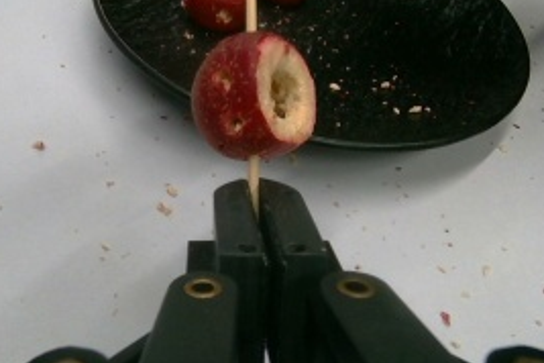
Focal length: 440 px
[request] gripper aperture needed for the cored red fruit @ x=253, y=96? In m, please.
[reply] Around 0.024 meters, I'd say.
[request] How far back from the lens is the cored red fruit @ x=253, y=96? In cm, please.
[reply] Approximately 8.2 centimeters.
